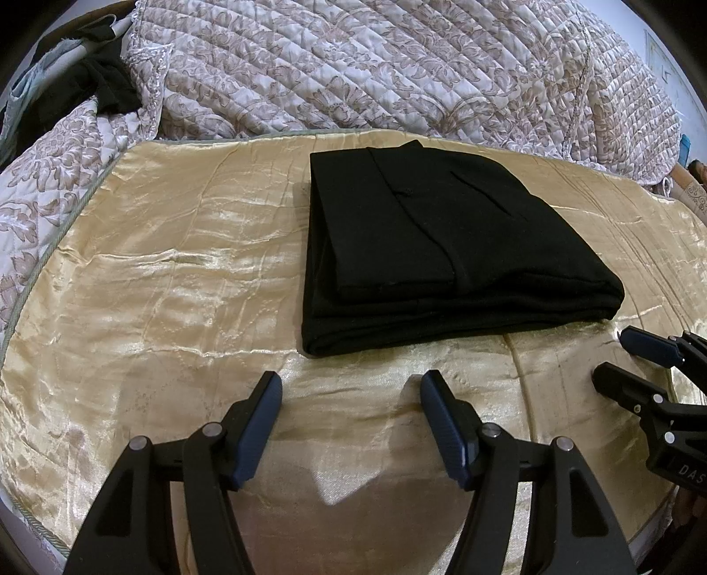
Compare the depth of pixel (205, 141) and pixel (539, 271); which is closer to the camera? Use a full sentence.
Checking pixel (205, 141) against pixel (539, 271), the one with less depth is pixel (539, 271).
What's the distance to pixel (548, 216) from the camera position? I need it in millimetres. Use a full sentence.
The camera depth at pixel (548, 216) is 156 mm.
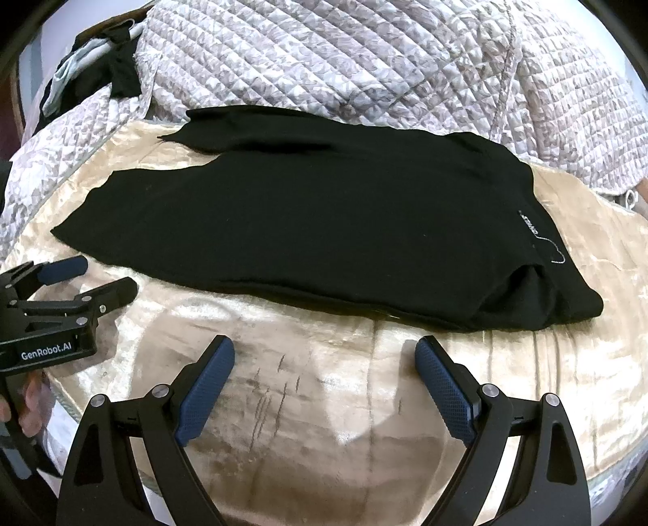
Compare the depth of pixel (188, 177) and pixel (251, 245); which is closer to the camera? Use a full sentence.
Checking pixel (188, 177) against pixel (251, 245), the one with less depth is pixel (251, 245).
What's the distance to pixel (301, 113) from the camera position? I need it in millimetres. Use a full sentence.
The camera depth at pixel (301, 113) is 381 mm.
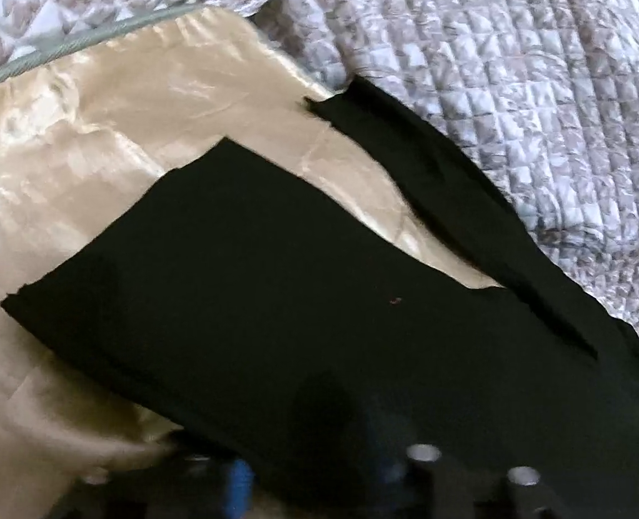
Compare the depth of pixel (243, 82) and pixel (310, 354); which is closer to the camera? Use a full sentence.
Checking pixel (243, 82) against pixel (310, 354), the one with less depth is pixel (310, 354).
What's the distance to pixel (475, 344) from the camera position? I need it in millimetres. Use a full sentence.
The camera depth at pixel (475, 344) is 177 mm.
